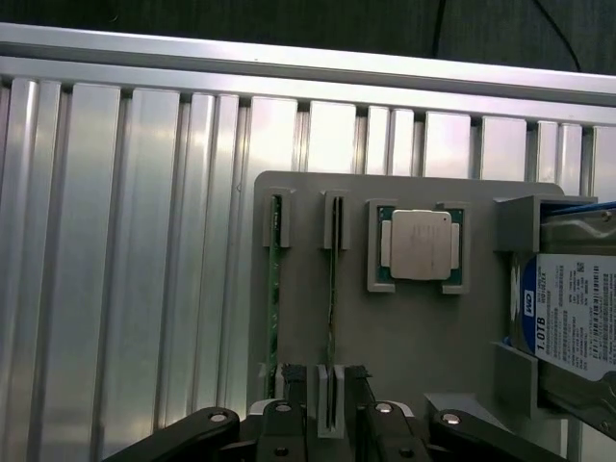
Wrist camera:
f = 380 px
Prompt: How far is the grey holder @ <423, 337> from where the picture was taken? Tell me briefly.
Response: The distance from the camera to the grey holder @ <423, 337> is 24.6 centimetres.

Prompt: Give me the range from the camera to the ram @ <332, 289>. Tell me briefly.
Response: In this image, the depth of the ram @ <332, 289> is roughly 23.1 centimetres.

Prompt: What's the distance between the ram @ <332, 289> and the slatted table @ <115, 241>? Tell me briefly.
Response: Measured in 3D, the distance from the ram @ <332, 289> to the slatted table @ <115, 241> is 14.5 centimetres.

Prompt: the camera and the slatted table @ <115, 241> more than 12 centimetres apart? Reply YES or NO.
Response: YES

